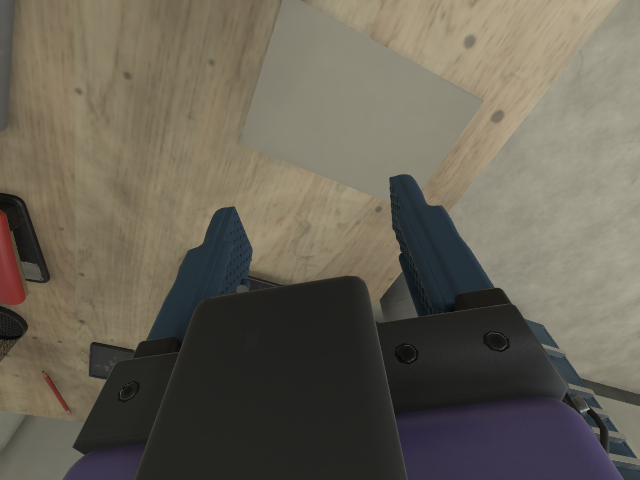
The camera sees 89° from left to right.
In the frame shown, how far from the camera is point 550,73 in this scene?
0.332 metres

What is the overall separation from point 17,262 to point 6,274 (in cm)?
2.4

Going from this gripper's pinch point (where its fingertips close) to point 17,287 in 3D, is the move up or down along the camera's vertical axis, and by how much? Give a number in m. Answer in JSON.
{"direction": "down", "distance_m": 0.073}

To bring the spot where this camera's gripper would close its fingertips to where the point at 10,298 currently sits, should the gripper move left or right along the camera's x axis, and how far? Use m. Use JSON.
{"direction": "left", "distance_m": 0.401}

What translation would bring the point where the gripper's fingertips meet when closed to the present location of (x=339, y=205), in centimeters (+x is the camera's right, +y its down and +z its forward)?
(2.7, -3.3, 26.3)

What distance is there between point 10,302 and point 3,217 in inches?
5.00

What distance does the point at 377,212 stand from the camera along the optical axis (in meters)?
0.429

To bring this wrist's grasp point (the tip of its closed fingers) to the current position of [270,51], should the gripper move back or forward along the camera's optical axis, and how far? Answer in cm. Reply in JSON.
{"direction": "forward", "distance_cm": 15.3}

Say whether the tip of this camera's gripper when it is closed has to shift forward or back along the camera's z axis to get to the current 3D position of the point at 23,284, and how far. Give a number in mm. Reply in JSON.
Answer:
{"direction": "forward", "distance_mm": 280}

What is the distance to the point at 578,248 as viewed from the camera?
167.1 centimetres

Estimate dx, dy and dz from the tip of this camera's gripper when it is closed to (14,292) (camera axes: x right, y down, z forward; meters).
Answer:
(-0.391, 0.079, 0.260)

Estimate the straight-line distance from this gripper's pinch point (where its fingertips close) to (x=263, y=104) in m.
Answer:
0.231

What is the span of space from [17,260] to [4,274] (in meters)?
0.025

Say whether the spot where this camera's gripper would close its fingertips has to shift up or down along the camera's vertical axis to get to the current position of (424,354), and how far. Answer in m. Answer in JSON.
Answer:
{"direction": "down", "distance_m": 0.035}

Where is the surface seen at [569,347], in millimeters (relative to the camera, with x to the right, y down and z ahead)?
(1698, 732, 2210)

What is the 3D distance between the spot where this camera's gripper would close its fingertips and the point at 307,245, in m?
0.302

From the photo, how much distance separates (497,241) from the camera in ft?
5.335

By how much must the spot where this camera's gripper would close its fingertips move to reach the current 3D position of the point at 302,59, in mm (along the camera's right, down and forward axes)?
(-15, -164, 158)

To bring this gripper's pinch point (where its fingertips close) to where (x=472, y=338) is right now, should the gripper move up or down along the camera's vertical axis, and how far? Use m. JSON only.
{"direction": "down", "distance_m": 0.032}

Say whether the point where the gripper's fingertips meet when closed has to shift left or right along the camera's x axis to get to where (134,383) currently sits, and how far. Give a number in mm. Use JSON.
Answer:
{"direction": "left", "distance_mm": 40}
